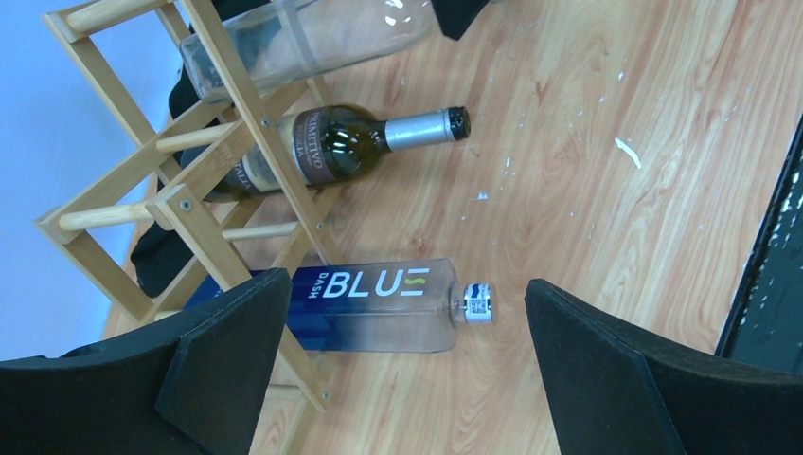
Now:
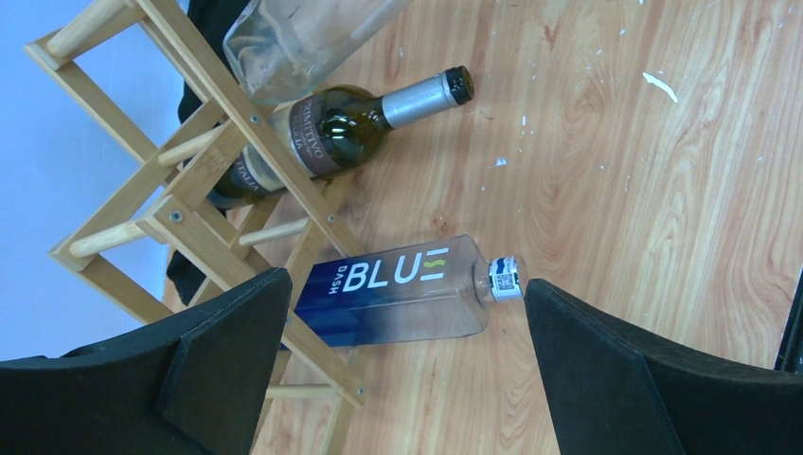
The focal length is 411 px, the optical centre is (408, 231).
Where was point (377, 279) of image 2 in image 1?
[358, 289]
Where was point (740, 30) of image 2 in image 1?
[696, 117]
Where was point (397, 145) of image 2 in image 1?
[387, 166]
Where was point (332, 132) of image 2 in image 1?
[334, 145]
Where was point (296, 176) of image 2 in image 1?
[294, 182]
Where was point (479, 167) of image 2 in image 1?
[462, 198]
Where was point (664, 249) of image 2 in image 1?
[616, 294]
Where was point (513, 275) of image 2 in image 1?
[486, 301]
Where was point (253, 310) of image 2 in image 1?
on the gripper
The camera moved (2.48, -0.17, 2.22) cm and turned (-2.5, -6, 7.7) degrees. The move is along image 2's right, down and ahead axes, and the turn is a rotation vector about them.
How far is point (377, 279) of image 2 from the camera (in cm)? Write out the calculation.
Same point in image 1: (358, 289)
Lens distortion: small
Without the rotation = (358, 289) rotated by (2.5, 6, -7.7) degrees = (408, 274)
Disparity in x = 408 − 377 = 31 px
Pixels from centre = 408 − 408 = 0 px
Depth = (focal length × move right − pixels from centre × move ahead) ÷ disparity = (411 × 2.48 − 0 × 2.22) ÷ 31 = (1019.28 − 0) ÷ 31 = 1019.28 ÷ 31 = 32.9 cm
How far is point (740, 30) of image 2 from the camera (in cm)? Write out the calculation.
Same point in image 1: (696, 117)
Lens distortion: small
Without the rotation = (696, 117) rotated by (2.5, 6, -7.7) degrees = (749, 42)
Disparity in y = 42 − 30 = 12 px
Pixels from centre = 42 − 231 = -189 px
Depth = (focal length × move down − pixels from centre × move ahead) ÷ disparity = (411 × (-0.17) − (-189) × 2.22) ÷ 12 = (-69.87 − (-419.58)) ÷ 12 = 349.71 ÷ 12 = 29.1 cm
